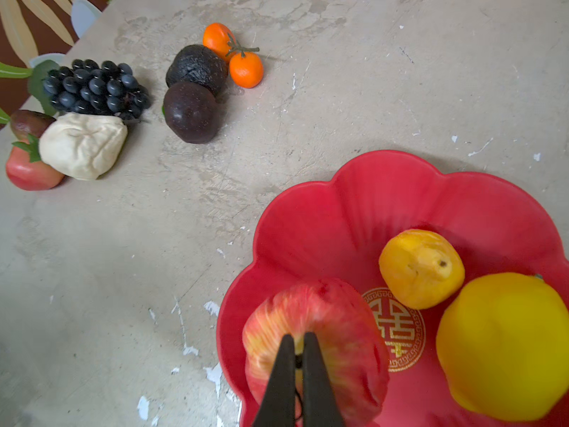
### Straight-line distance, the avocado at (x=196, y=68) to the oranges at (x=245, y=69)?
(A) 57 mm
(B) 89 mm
(A)

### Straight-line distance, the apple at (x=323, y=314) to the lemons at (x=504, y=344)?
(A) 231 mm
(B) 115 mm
(B)

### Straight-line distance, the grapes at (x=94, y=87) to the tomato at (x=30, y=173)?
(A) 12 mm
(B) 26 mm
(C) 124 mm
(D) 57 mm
(C)

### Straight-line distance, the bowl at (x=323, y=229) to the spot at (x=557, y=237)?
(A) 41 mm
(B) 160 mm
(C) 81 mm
(B)

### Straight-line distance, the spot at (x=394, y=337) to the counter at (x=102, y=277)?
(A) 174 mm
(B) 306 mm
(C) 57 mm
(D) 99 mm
(B)

